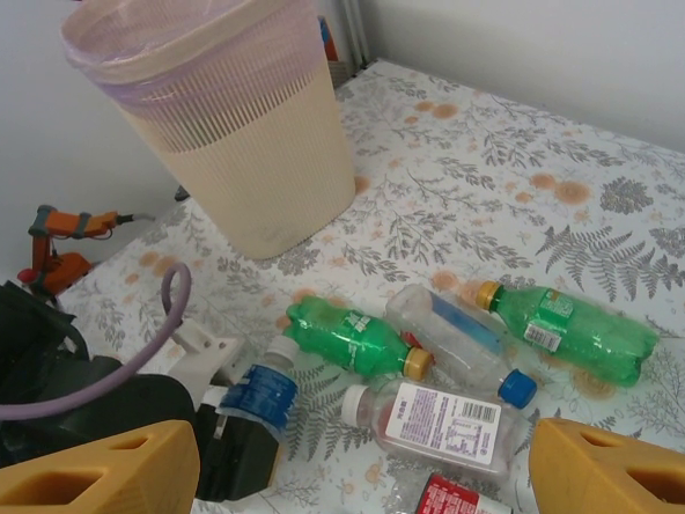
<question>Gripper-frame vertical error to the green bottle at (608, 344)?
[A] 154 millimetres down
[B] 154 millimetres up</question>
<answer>[A]</answer>
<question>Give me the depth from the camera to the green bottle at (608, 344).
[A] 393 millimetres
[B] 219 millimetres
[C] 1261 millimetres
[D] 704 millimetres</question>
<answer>[A]</answer>
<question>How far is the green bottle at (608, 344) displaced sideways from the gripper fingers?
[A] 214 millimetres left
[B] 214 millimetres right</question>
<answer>[B]</answer>
